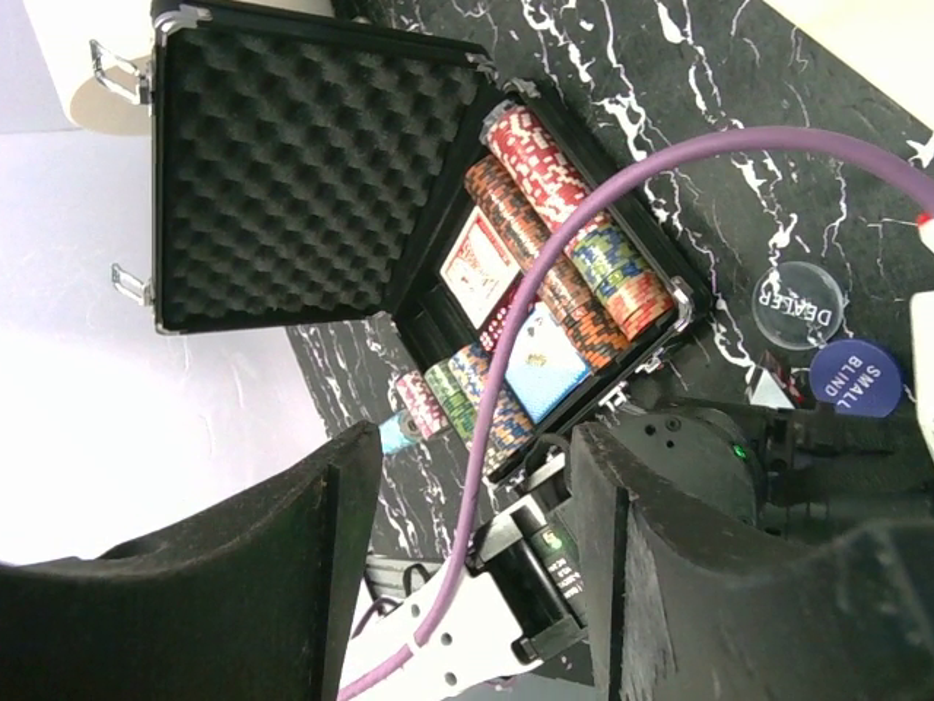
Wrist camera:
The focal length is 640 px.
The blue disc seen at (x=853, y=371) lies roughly 27 centimeters from the fingertips.
